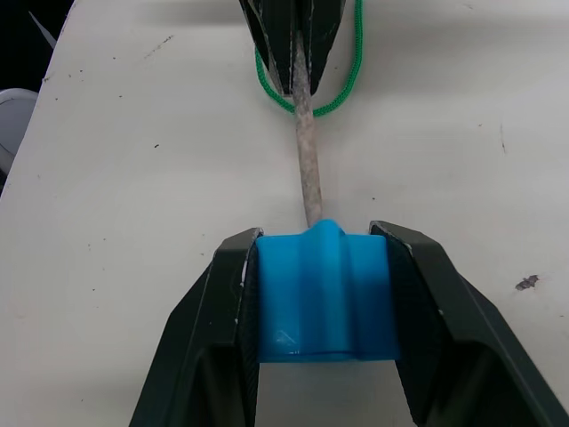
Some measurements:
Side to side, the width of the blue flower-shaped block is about 3cm.
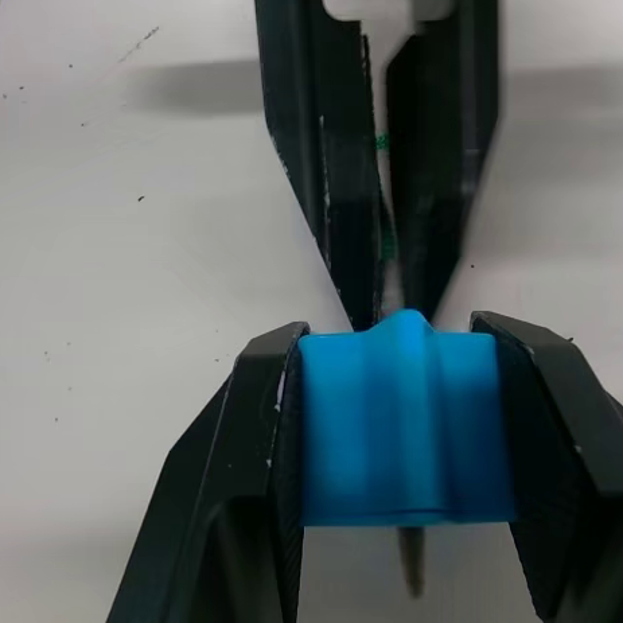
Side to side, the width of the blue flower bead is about 3cm.
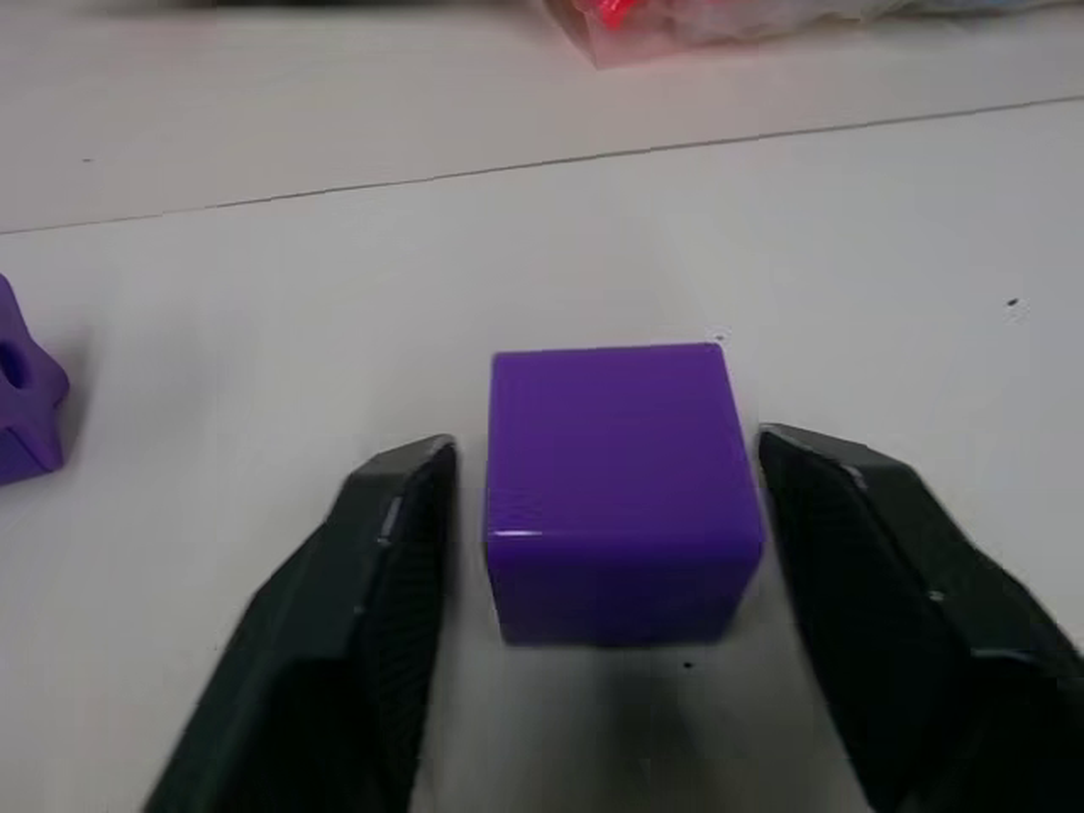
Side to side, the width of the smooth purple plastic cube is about 3cm.
